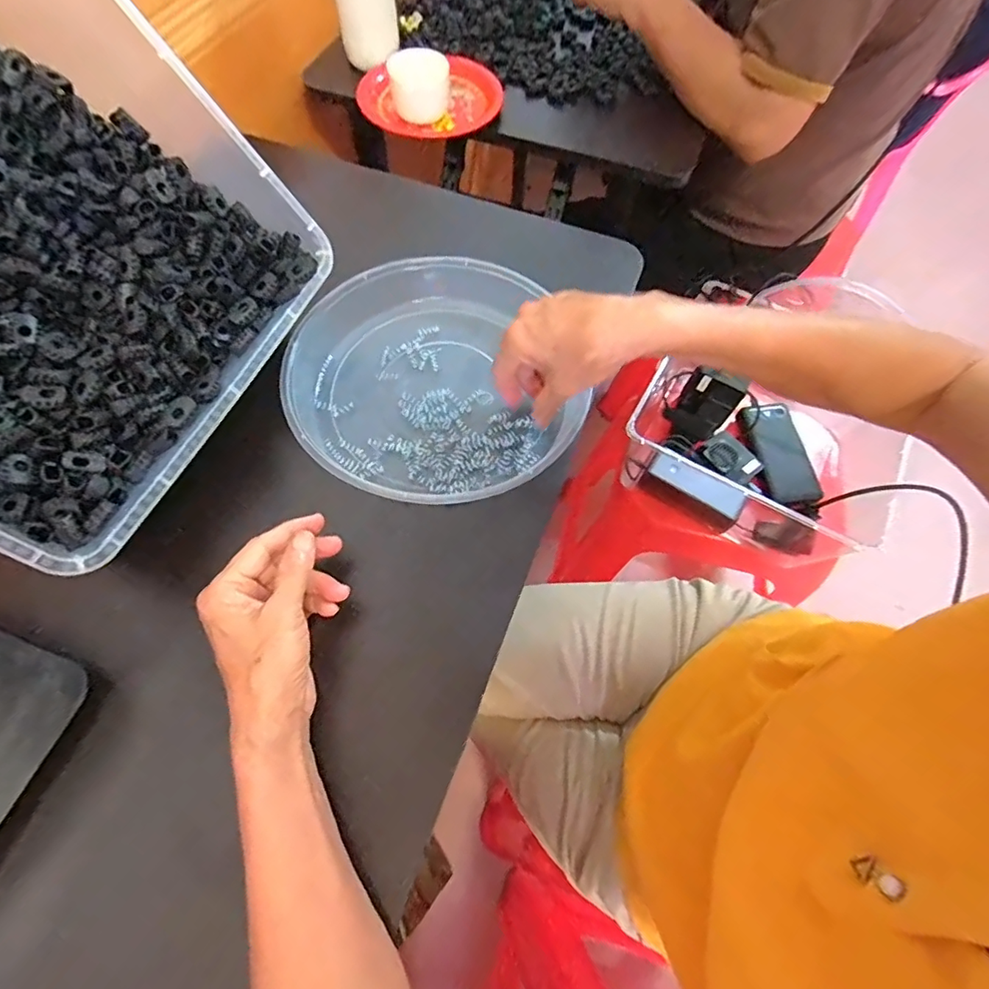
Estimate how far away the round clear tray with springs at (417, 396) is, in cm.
41.3
